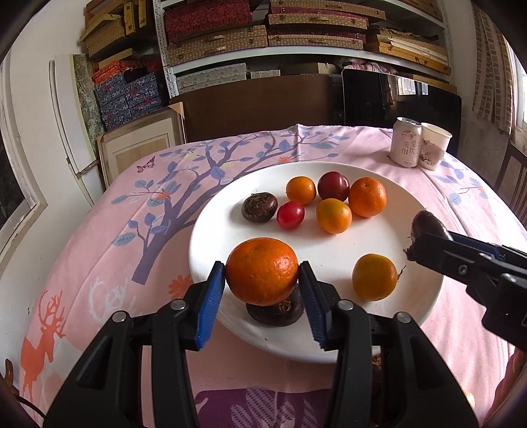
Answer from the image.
Hey, how wide's the small orange near x=262, y=266? -> 4.1 centimetres
Given the white plate near x=220, y=227 and the small orange near x=262, y=266, return the one farther from the camera. -> The white plate
